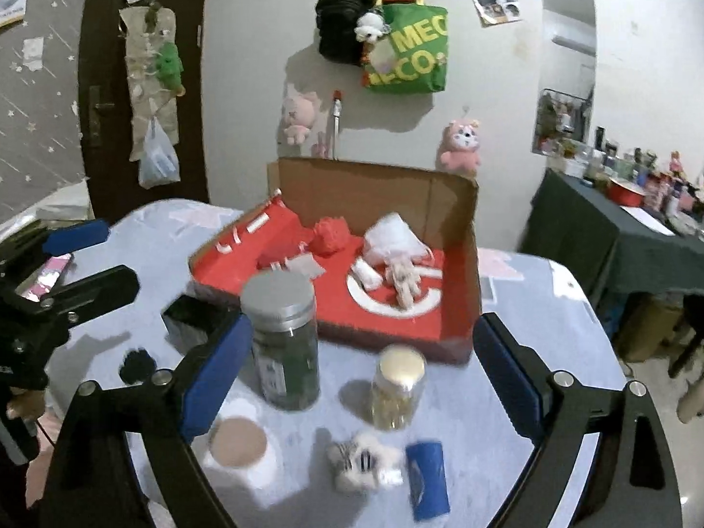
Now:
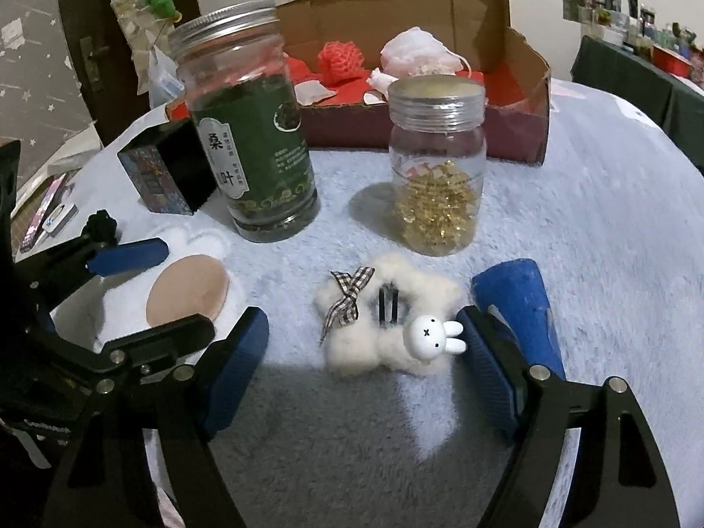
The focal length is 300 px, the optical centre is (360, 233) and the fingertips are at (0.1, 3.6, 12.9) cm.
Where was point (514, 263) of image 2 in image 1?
[429, 444]
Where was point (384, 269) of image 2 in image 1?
[362, 442]
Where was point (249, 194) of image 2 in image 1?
[285, 394]
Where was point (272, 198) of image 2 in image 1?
[296, 395]
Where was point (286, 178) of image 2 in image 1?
[308, 388]
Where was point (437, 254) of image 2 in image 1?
[389, 431]
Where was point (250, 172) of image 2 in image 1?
[289, 386]
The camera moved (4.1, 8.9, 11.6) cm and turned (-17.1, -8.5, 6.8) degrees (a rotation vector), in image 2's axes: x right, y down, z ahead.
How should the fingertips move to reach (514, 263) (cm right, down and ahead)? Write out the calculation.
In image 1: (429, 444)
Lens distortion: too large to triangulate
Estimated depth ~ 11.1 cm
Right of the camera ~ 6.3 cm
Down from the camera ~ 1.3 cm
Offset = (right, down, depth) - fingertips = (6.3, 1.3, 11.1) - (0.1, 3.6, 12.9) = (6.2, -2.3, -1.8) cm
Between the fingers? no
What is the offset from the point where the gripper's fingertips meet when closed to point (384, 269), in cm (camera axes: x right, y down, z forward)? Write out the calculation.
In image 1: (362, 442)
Lens distortion: too large to triangulate
Estimated depth ~ 12.7 cm
Right of the camera = (x - centre x) * depth / focal length = (384 - 360) * 12.7 / 300 = 1.0 cm
Down from the camera = (y - centre y) * depth / focal length = (269 - 233) * 12.7 / 300 = 1.5 cm
Offset = (right, down, depth) - fingertips = (1.0, 1.5, 12.7) - (0.1, 3.6, 12.9) = (0.9, -2.1, -0.2) cm
Between the fingers? no
